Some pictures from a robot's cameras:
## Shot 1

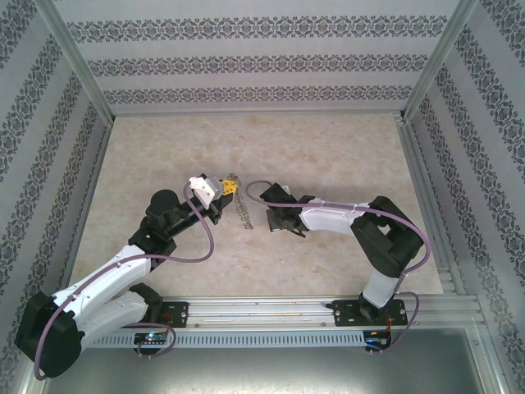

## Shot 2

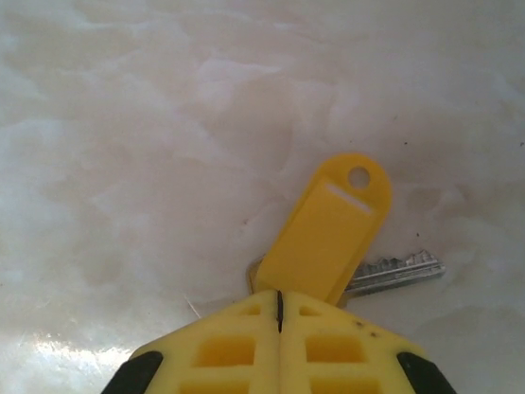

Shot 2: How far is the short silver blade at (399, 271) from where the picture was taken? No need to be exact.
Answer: 10 centimeters.
